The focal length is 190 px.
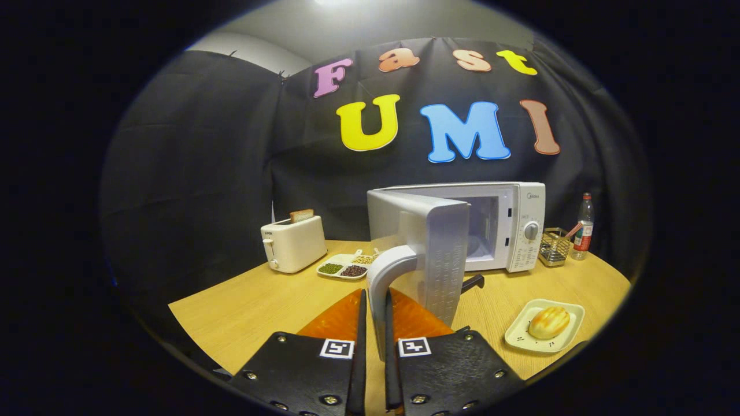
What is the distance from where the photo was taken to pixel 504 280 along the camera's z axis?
33.5cm

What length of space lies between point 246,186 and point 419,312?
1.013m

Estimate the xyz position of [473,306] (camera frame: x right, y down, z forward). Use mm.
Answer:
(182, 196, 282)

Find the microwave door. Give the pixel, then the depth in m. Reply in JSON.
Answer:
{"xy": [436, 254], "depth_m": 0.122}

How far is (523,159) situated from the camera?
53.9 centimetres

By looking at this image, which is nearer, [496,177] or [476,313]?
[476,313]

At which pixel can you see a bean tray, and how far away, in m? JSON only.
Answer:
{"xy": [344, 268], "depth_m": 0.518}

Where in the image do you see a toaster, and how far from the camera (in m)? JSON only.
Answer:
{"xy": [293, 242], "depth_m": 0.511}

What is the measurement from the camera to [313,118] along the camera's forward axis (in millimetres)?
828

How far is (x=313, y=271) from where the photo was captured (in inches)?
20.65

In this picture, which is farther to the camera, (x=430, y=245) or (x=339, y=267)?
(x=339, y=267)

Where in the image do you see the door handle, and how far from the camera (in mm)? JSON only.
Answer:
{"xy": [383, 289], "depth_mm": 123}

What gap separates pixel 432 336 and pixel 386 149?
0.765 m

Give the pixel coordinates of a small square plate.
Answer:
[520,338]

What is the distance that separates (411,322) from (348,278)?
398 mm

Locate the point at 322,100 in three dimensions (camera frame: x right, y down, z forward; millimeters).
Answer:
(-287, -708, 804)

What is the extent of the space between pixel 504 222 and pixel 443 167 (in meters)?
0.408

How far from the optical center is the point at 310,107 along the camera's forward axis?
2.713 ft

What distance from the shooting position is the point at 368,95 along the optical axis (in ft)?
2.383

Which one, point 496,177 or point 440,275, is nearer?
point 440,275

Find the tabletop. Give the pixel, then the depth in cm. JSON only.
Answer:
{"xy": [254, 300], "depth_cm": 35.2}

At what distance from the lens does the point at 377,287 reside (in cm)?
12.2

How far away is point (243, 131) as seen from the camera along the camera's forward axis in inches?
28.97
